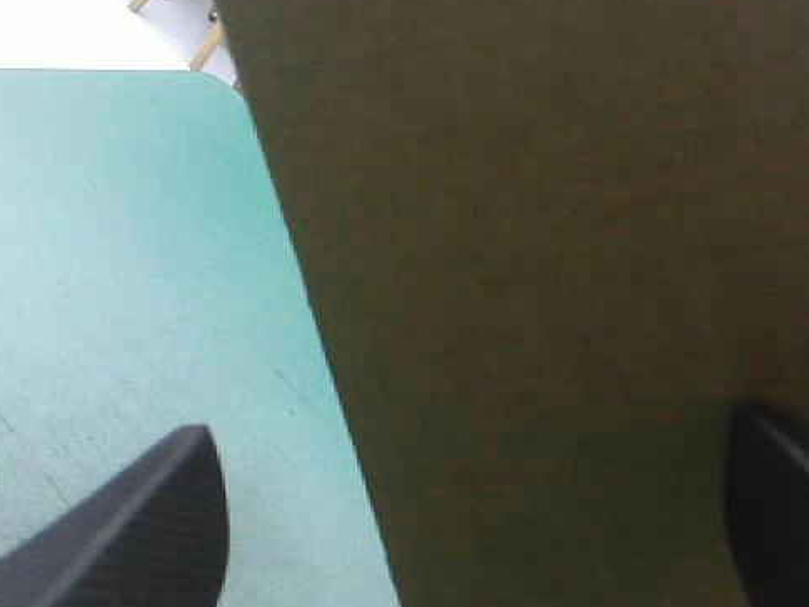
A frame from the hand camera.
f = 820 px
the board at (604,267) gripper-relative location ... Right by 0.7 inches, then up by 1.1 inches, then forward by 0.3 inches.
